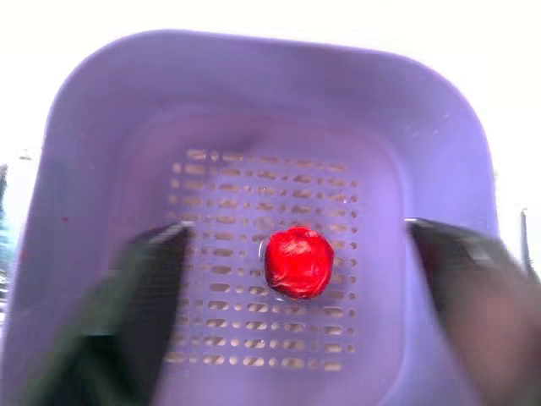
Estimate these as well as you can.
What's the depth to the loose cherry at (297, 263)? It's roughly 14.3 cm from the lens.
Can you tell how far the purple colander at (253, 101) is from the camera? Approximately 15.3 cm.
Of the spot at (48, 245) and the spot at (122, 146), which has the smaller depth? The spot at (48, 245) is closer to the camera.
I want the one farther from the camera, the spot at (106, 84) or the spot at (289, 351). The spot at (289, 351) is further.
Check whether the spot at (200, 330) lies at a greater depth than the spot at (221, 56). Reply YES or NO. YES
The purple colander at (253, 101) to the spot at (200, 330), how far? My estimate is 10.7 cm.
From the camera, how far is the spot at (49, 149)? 10.5 cm, roughly.
